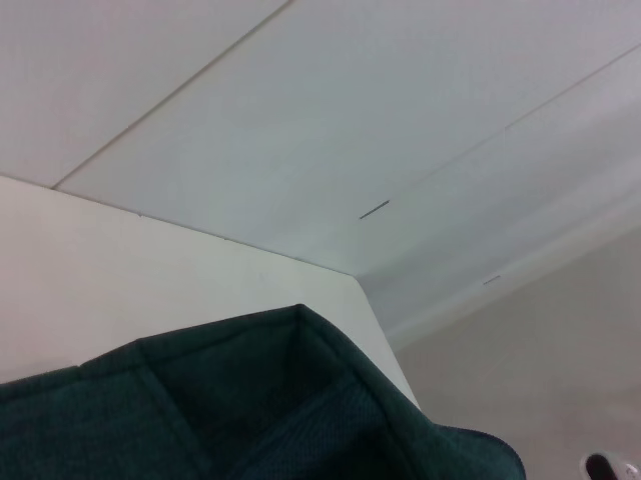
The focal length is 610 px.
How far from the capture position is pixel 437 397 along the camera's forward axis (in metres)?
1.559

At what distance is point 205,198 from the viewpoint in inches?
22.17

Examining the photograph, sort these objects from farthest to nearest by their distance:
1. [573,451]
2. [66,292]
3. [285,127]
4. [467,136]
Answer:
[573,451]
[467,136]
[285,127]
[66,292]

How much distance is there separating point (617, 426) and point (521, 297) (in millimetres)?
353

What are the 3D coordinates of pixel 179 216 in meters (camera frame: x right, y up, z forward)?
(-0.127, 0.025, 0.577)

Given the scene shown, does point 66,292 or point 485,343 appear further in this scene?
point 485,343

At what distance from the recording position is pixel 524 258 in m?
1.243

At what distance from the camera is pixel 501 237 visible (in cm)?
104.2

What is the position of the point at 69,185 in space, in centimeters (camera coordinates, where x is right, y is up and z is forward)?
(-18.5, 4.3, 46.7)

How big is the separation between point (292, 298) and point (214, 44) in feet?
1.305

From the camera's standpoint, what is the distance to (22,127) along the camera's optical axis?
39.4cm

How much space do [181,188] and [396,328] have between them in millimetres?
941

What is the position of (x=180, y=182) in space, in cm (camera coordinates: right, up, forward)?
(-11.4, 5.2, 52.2)

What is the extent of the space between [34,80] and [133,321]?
7.40 inches

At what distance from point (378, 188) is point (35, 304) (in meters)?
0.392

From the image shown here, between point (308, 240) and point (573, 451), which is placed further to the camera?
point (573, 451)

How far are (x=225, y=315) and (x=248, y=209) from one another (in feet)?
0.361

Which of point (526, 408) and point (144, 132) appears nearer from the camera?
point (144, 132)

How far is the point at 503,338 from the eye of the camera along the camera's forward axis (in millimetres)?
1501

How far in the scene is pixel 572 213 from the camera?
1.061 m

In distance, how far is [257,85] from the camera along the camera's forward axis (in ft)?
1.446

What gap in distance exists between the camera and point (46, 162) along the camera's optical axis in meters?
0.433

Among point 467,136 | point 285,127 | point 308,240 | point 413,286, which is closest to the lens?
point 285,127
